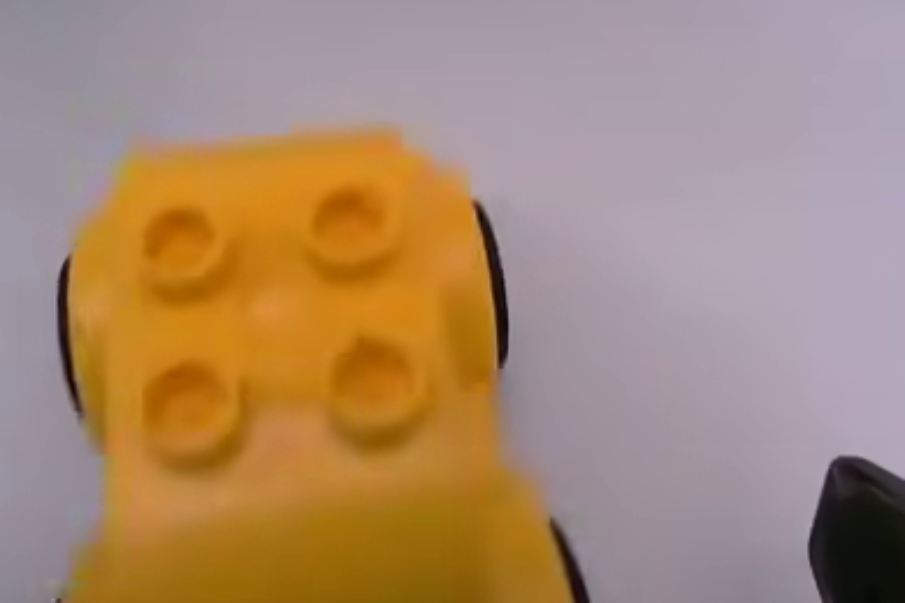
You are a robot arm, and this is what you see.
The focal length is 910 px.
Operator question: how far should I jog the arm left/right and up/down to center on the bumps at (191,411) in millimetres?
Answer: left 17, up 18
What tool-frame translation puts the tip on the yellow taxi at (298,337) in millimetres?
Answer: left 7, up 23, forward 0
